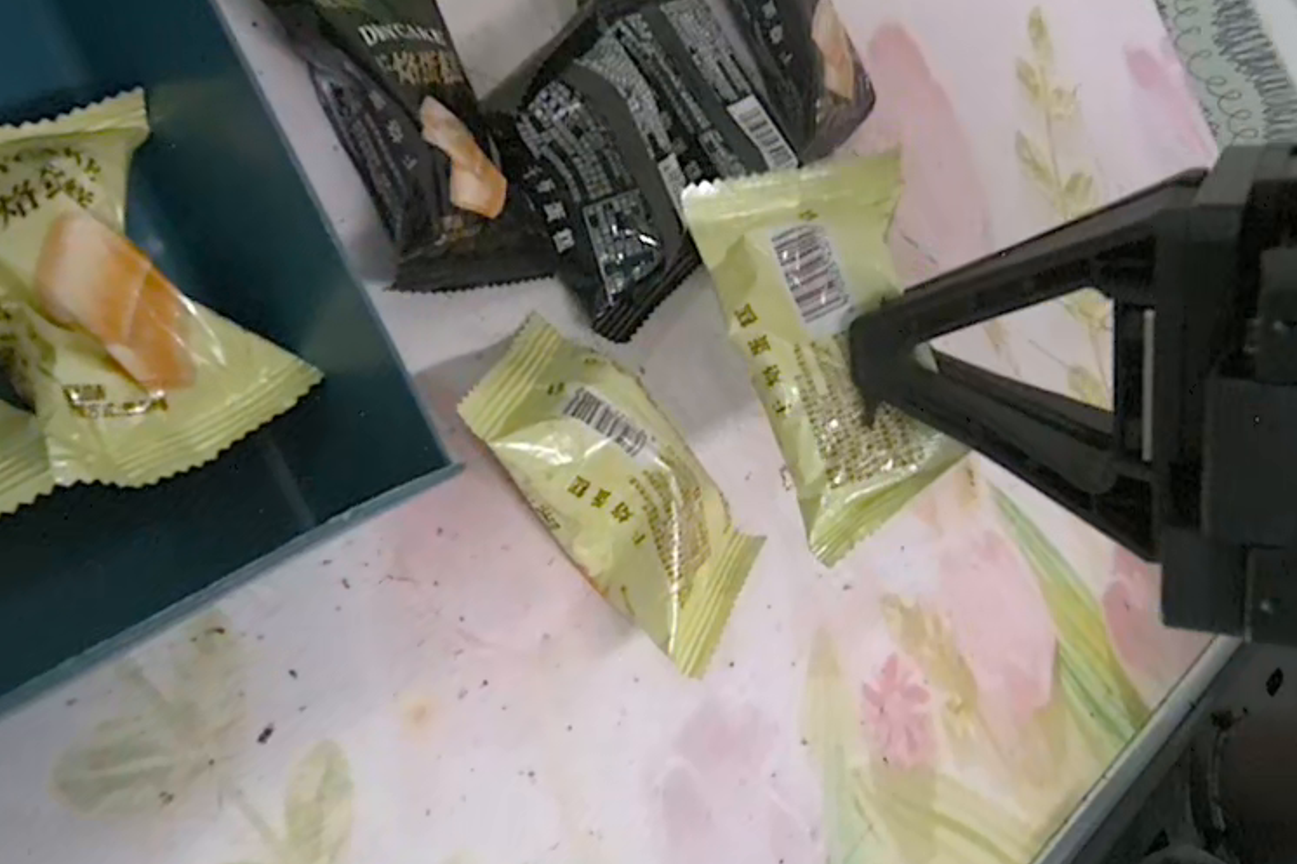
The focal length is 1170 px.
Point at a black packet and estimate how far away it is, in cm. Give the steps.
Pixel: (365, 28)
Edge pixels: (343, 143), (471, 84)
Span in pixels = sqrt((471 - 343)**2 + (143 - 84)**2) = 141 px
Real span ~ 3.3 cm
Distance from the camera = focal length * real span / span in pixels = 1170 * 3.3 / 141 = 27.4 cm
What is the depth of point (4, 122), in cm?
23.6
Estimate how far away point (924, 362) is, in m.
0.268
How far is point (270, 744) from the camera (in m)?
0.239
